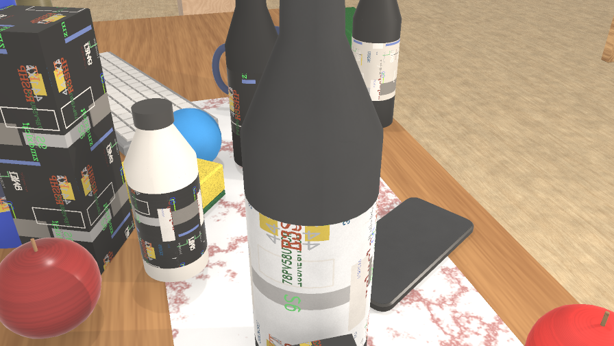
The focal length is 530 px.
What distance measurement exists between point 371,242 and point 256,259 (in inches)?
2.57

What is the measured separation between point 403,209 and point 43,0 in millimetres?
398

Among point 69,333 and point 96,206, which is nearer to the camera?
point 69,333

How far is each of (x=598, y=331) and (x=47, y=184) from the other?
0.398m

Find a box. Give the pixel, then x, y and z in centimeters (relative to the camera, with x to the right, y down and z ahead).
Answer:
(59, 132), at (-18.1, -2.9, 39.0)

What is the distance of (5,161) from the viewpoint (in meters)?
0.412

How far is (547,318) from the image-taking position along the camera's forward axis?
1.121 feet

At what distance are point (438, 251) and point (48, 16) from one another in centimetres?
36.6

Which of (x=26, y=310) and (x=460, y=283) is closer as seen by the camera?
(x=26, y=310)

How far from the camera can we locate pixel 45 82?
0.371 m

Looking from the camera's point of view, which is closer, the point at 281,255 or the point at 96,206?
the point at 281,255

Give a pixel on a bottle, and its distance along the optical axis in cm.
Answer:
(165, 194), 40.9 cm

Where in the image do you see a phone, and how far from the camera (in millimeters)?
(412,248), 479 millimeters

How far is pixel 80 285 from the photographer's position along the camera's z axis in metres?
0.380

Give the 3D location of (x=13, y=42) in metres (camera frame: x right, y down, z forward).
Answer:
(-0.197, -0.088, 0.359)

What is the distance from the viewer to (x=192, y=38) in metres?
1.054

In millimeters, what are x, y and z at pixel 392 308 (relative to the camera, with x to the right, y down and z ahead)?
(68, 108, 424)

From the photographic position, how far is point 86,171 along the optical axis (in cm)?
42.4

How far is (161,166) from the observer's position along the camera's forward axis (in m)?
0.400

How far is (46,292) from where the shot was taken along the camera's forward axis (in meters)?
0.366
